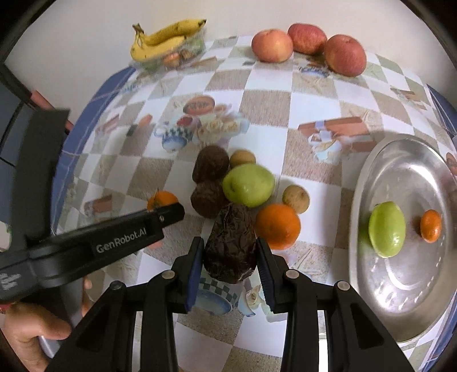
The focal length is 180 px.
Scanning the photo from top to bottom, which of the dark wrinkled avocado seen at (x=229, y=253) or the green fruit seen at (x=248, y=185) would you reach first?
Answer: The green fruit
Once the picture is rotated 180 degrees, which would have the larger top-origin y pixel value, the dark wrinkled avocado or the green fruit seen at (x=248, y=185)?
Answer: The green fruit
